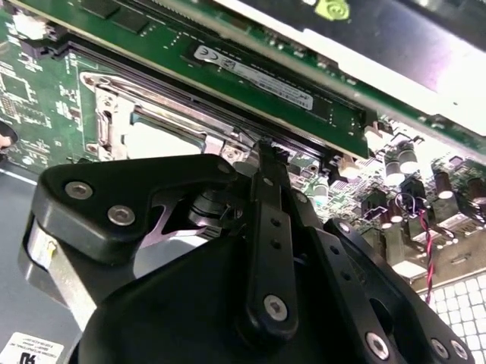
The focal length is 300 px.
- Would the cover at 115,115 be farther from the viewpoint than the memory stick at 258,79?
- yes
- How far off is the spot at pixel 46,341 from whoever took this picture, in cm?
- approximately 18.3 centimetres
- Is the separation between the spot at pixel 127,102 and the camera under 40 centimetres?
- yes
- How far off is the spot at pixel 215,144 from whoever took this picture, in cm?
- approximately 16.0 centimetres
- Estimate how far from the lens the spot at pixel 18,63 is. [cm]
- approximately 15.6 centimetres
